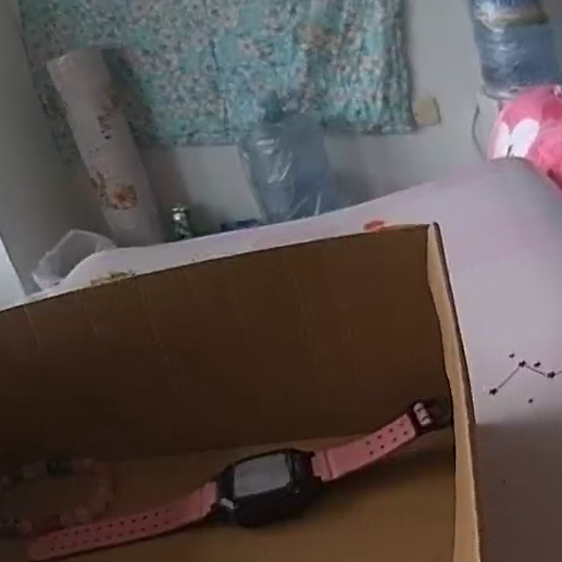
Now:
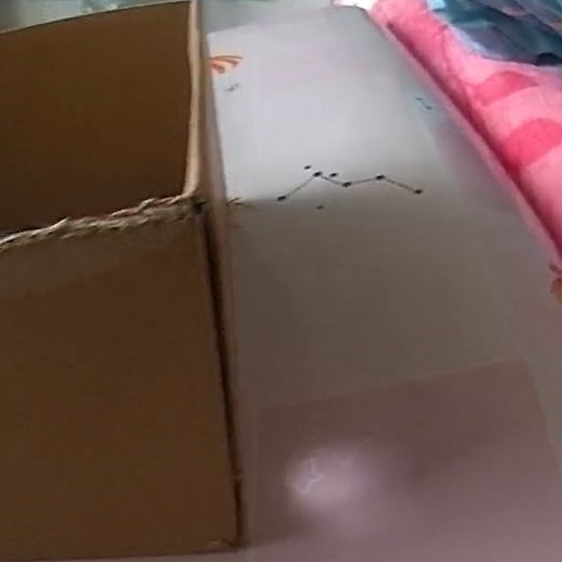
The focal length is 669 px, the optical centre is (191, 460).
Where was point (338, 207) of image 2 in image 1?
[547, 400]
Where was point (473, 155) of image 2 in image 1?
out of view
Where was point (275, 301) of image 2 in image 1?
[505, 506]
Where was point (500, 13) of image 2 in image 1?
out of view
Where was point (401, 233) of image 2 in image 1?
out of view
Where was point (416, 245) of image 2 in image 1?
out of view
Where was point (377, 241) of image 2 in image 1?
out of view
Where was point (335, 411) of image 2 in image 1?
out of view
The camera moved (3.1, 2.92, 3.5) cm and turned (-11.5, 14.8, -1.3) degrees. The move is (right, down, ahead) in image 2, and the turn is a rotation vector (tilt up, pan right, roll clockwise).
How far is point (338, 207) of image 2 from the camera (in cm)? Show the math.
Same point in image 1: (547, 400)
Lens distortion: too large to triangulate
Estimated depth: about 29.8 cm
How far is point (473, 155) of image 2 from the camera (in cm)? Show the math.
Same point in image 1: out of view, so can't triangulate
Estimated depth: about 31.6 cm
